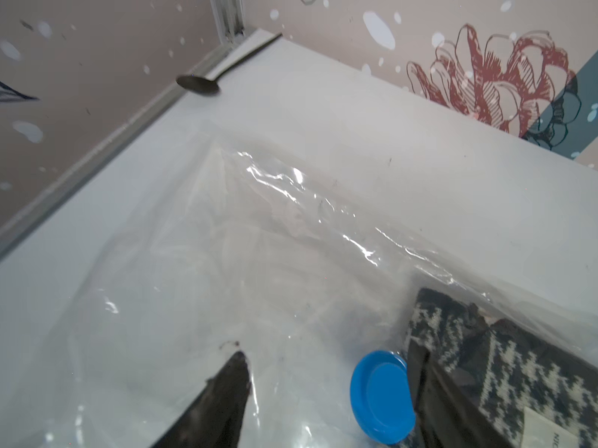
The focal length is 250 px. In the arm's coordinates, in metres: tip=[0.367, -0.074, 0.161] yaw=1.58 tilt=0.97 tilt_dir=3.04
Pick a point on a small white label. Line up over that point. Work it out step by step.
Small white label: pixel (547, 433)
Where the gripper would land: (303, 363)
Offset right in the picture ≈ 0.178 m
Offset up in the picture ≈ -0.044 m
Picture right, in the arm's axes = (cos(yaw), sin(yaw)) = (cos(1.58), sin(1.58)) = (-0.009, 1.000)
Picture up, in the arm's axes = (-sin(yaw), cos(yaw)) = (-1.000, -0.009)
Move = offset right × picture right + offset up × picture up = 0.178 × (-0.009, 1.000) + (-0.044) × (-1.000, -0.009) = (0.042, 0.178) m
New position = tip + move = (0.367, -0.074) + (0.042, 0.178) = (0.409, 0.104) m
Length of the move = √(0.042² + 0.178²) = 0.183 m
Lined up already (within 0.02 m)? 0.183 ≥ 0.02, so no
